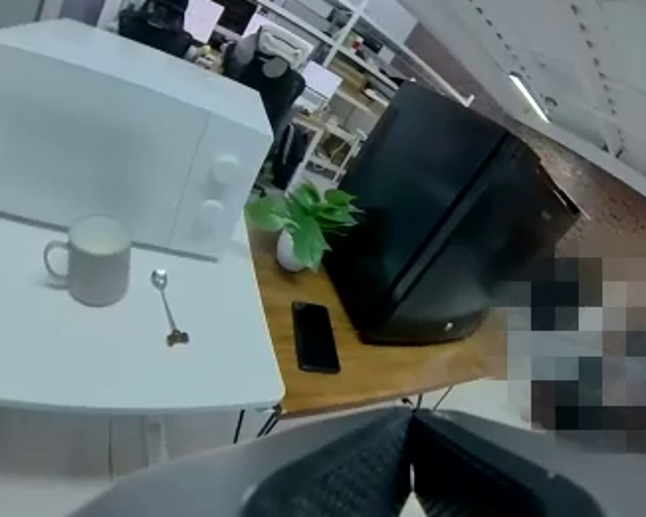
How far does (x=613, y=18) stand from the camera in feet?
4.13

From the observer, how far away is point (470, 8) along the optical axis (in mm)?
2787

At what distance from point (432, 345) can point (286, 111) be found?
1.65 m

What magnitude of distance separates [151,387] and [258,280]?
1.001 ft

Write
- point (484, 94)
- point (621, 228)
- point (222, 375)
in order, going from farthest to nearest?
point (484, 94)
point (621, 228)
point (222, 375)

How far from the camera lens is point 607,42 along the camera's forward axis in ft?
5.04

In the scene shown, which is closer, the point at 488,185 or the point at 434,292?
the point at 488,185

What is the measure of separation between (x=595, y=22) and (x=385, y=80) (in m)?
2.30

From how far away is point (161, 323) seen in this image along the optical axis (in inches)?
16.21

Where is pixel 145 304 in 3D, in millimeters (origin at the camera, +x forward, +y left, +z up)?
(423, 256, -63)

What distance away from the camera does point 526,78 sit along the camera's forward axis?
338.4 cm

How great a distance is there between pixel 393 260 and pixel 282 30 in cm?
164.1

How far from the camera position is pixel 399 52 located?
3193 millimetres

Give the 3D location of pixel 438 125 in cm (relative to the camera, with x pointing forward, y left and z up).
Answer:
(50.6, -20.6, 25.4)

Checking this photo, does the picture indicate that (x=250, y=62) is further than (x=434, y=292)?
Yes

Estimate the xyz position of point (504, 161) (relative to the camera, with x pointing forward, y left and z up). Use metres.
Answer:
(0.395, -0.273, 0.156)

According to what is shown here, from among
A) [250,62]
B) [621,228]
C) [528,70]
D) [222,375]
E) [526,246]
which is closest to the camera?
[222,375]

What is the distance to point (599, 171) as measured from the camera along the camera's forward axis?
10.130ft

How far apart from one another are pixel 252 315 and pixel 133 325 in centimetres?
18.1

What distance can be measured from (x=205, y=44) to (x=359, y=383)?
2.92 m

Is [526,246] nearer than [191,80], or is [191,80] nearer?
[191,80]

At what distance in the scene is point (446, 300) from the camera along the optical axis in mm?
579

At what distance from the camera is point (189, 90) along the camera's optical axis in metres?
0.41
